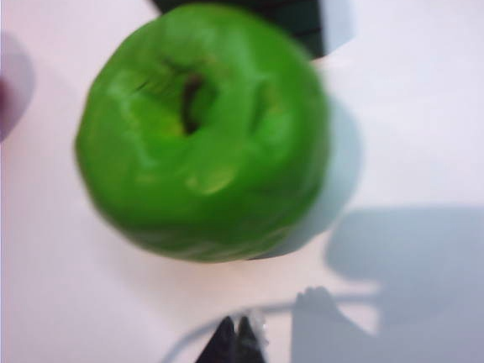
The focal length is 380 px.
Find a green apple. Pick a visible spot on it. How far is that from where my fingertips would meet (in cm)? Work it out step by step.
Where the fingertips would meet: at (238, 323), depth ≈ 9.6 cm
Green apple: at (202, 129), depth ≈ 9.9 cm
Ahead = object depth - fingertip depth = 9.9 - 9.6 = 0.3 cm
Right of the fingertips ≈ -0.9 cm
Down from the fingertips ≈ -4.9 cm
Straight-line distance = √(ahead² + right² + down²) = √(0.3² + (-0.9)² + (-4.9)²) = 5.0 cm
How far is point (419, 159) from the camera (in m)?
0.151
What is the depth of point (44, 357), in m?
0.166
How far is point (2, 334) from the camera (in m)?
0.173
